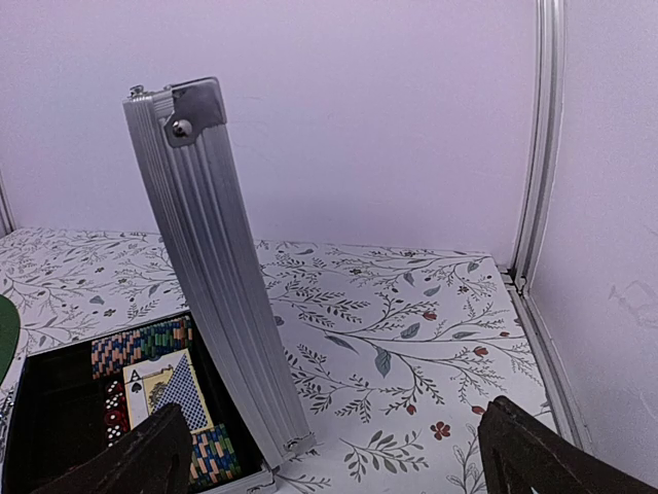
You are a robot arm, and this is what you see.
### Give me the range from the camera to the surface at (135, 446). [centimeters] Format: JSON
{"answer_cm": 6.6}

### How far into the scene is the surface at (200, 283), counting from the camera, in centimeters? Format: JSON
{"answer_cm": 11.7}

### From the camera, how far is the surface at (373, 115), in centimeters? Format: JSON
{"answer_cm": 44.6}

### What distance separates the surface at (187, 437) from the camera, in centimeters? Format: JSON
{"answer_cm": 9.6}

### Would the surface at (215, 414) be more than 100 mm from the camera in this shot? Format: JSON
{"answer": true}

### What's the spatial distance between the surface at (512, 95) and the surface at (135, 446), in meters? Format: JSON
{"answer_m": 0.501}

